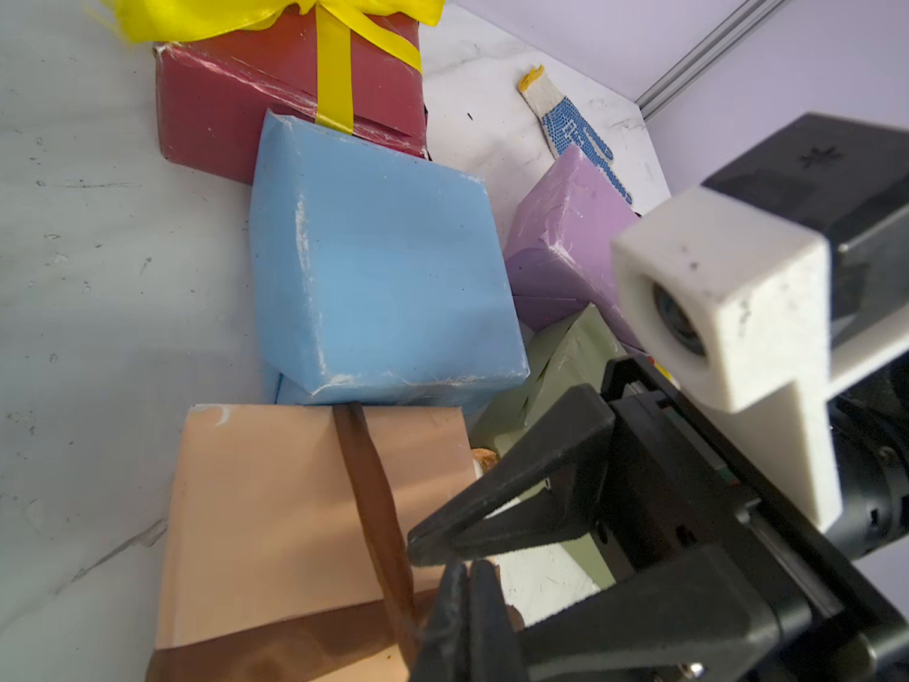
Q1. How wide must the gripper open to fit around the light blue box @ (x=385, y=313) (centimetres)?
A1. 14.0 centimetres

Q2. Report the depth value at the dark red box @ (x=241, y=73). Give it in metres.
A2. 0.190 metres

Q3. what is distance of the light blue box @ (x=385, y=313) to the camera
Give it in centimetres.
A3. 19.5 centimetres

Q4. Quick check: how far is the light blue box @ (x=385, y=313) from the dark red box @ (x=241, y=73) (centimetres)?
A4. 12.5 centimetres

